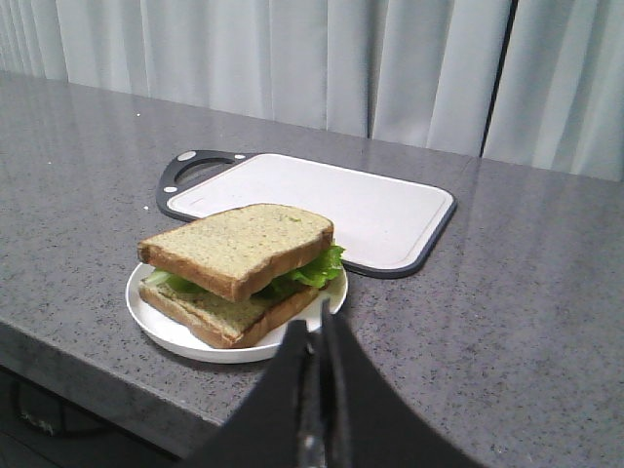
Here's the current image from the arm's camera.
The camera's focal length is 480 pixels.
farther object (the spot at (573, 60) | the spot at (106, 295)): The spot at (573, 60)
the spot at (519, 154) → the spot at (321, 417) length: 76 centimeters
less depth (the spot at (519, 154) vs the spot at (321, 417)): The spot at (321, 417)
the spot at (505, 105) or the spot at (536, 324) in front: The spot at (536, 324)
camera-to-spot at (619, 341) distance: 39 centimeters
